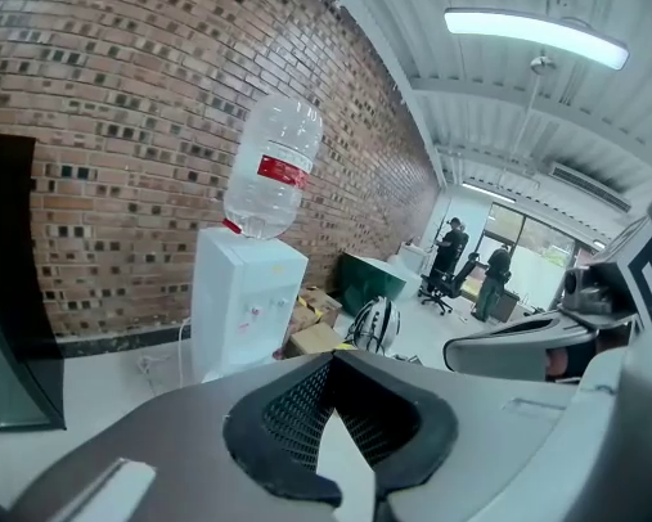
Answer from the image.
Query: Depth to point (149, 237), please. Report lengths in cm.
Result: 69.0 cm.
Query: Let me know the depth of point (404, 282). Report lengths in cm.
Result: Depth: 168.6 cm.
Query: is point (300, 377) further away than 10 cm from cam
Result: no
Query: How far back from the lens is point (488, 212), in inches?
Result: Its depth is about 149.1 in.
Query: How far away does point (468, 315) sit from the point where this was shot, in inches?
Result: It's about 122.8 in away.
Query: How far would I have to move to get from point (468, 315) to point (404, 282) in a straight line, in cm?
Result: Somewhere around 257.4 cm.
